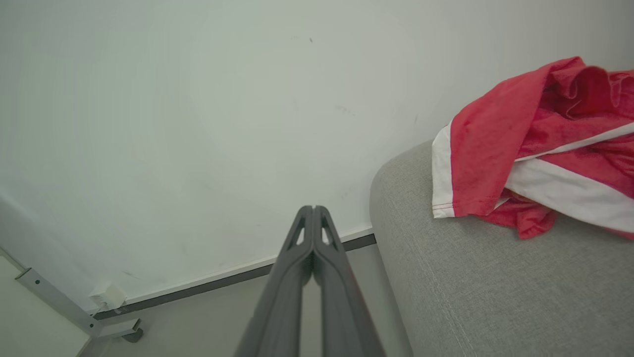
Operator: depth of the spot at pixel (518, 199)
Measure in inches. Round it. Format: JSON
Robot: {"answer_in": 9}
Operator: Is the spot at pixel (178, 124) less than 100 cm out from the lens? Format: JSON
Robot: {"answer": true}
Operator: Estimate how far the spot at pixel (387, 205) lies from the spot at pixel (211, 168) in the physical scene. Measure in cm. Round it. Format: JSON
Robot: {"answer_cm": 49}
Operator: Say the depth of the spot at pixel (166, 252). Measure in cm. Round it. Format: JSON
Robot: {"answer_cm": 81}
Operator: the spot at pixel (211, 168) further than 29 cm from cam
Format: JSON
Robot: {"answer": true}
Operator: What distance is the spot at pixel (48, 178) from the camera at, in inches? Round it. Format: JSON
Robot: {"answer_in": 27}
